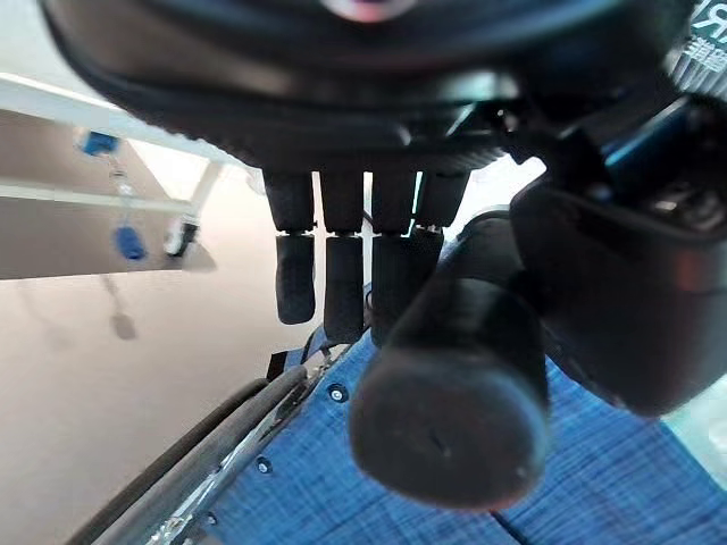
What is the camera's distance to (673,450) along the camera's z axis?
19.9 centimetres

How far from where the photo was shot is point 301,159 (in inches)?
3.13

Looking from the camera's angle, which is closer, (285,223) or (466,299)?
(466,299)

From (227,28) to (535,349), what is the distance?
0.069 m

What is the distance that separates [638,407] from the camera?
0.067 meters

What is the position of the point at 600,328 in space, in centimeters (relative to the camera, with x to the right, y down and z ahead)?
(4.2, 0.8, 6.5)

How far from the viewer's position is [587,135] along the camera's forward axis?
0.180 ft

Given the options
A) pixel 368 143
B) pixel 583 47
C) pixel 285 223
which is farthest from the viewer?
pixel 285 223

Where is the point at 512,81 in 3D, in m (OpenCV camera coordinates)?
(0.020, -0.031, 0.052)

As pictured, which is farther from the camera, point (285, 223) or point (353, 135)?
point (285, 223)

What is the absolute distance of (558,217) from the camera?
0.202 ft

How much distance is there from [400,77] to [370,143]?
17mm

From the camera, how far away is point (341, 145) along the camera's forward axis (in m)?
0.070

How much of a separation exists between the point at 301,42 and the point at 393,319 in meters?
0.091

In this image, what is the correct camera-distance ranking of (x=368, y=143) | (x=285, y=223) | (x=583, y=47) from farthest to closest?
(x=285, y=223) > (x=368, y=143) > (x=583, y=47)

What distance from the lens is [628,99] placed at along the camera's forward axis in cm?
5.3

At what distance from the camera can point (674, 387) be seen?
0.061 metres

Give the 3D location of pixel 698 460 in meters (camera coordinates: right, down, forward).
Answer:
(0.187, 0.103, 0.198)

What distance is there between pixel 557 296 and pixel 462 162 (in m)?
0.036

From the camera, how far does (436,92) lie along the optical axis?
0.054 metres

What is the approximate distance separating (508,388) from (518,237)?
34 mm

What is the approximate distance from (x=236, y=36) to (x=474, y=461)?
7.1 centimetres
